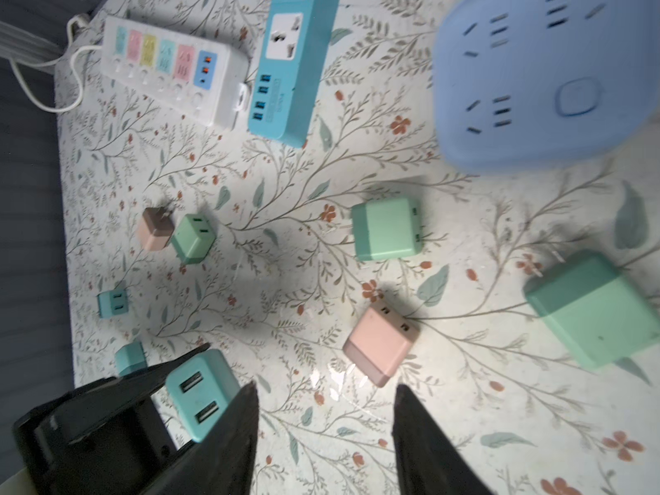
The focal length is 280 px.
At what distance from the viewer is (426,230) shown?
20.9 centimetres

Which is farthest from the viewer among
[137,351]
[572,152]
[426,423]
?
[137,351]

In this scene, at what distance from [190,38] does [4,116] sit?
0.60 meters

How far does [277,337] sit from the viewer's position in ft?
0.96

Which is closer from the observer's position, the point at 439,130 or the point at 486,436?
the point at 439,130

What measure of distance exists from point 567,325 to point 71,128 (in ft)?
2.73

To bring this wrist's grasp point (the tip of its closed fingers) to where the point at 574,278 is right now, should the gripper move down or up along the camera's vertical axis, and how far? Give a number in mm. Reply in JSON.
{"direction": "up", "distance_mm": 33}

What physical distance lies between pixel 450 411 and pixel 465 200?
0.473 ft

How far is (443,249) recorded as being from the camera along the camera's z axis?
0.669 feet

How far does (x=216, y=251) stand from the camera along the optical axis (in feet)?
1.12

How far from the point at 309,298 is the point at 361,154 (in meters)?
0.13

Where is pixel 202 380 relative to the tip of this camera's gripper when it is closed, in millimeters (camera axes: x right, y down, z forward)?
(-70, 23, 64)

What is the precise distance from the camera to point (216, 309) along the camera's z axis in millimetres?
346

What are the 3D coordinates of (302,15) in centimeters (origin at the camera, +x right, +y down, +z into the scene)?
(-2.2, -17.6, 22.1)

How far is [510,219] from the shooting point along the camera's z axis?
18.1 centimetres

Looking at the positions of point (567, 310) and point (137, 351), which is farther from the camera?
point (137, 351)

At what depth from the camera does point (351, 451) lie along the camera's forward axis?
25.4 cm

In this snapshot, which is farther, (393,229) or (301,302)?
(301,302)

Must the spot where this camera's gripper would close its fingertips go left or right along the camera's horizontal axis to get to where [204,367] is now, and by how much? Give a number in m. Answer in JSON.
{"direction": "left", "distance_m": 0.071}

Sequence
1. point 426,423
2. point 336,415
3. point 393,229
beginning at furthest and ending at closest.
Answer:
1. point 336,415
2. point 393,229
3. point 426,423

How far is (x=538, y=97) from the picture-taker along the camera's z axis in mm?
146

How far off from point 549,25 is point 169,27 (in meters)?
0.44

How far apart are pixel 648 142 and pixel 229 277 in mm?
351

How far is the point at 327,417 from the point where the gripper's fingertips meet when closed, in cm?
19.8

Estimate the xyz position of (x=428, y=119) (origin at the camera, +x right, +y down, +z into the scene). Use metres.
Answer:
(0.072, -0.089, 0.204)

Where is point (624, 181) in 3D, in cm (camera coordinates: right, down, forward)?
(16.1, -3.4, 15.3)

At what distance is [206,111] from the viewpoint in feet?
0.95
